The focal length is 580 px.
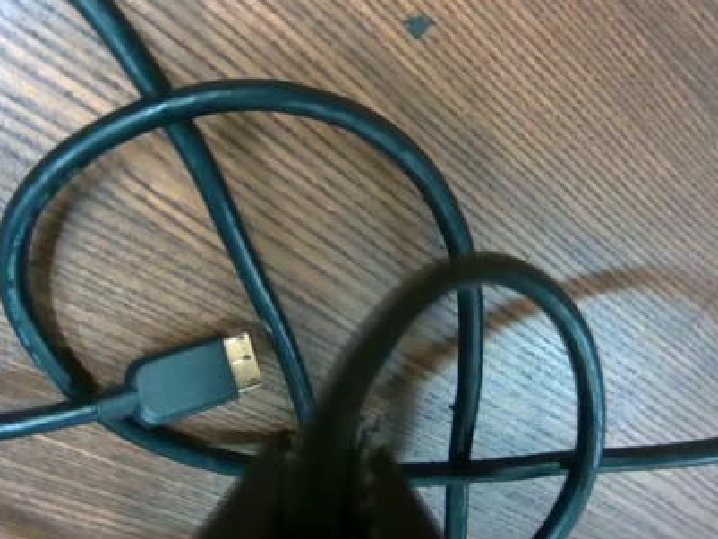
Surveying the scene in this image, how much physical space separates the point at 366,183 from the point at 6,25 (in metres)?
0.076

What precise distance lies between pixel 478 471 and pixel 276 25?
12.5cm

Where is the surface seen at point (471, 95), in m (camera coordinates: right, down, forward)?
(0.025, -0.039, 0.131)

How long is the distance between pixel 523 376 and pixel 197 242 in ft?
0.317

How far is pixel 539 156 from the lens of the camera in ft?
0.466

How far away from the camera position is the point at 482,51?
129mm

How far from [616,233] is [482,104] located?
55mm

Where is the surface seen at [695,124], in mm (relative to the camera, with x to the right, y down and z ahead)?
(87, -38, 153)

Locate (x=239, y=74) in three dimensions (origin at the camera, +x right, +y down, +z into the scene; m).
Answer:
(-0.024, -0.039, 0.114)

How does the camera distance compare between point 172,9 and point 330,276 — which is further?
point 330,276

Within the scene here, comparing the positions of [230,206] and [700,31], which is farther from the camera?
[700,31]

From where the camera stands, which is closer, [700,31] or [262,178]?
[262,178]

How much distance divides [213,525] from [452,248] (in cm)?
8.7

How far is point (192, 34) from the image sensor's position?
0.359 feet

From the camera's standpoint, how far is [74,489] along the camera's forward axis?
0.134 metres

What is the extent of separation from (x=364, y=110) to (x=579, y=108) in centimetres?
5.7

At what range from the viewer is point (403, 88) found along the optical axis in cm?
12.6

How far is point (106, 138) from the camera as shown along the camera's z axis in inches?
4.11

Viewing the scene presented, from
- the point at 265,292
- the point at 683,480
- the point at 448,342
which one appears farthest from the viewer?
the point at 683,480

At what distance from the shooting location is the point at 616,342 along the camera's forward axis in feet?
0.559

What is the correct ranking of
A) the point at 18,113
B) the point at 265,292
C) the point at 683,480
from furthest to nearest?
1. the point at 683,480
2. the point at 265,292
3. the point at 18,113

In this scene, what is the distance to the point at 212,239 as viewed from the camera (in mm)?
124

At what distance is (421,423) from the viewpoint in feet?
0.519
